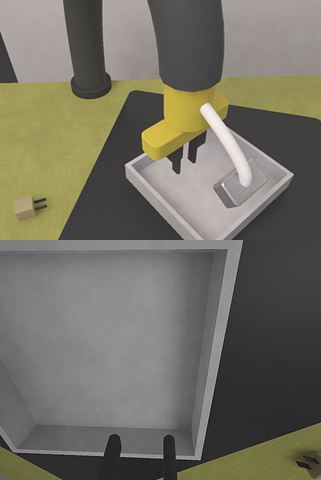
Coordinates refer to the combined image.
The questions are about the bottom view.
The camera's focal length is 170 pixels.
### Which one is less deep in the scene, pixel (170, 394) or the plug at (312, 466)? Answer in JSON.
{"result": "pixel (170, 394)"}

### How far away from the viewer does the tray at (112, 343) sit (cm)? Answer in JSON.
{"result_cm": 14.7}

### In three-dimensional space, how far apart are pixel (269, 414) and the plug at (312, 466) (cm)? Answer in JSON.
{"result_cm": 9.9}

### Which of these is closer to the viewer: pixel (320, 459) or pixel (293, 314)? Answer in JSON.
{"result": "pixel (293, 314)"}

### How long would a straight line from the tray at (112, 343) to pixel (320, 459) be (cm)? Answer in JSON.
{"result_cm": 27.0}

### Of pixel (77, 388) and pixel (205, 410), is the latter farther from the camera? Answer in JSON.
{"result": false}

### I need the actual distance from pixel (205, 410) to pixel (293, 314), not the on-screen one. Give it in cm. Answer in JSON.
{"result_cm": 10.1}

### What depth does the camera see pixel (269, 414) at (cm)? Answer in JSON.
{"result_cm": 18.4}

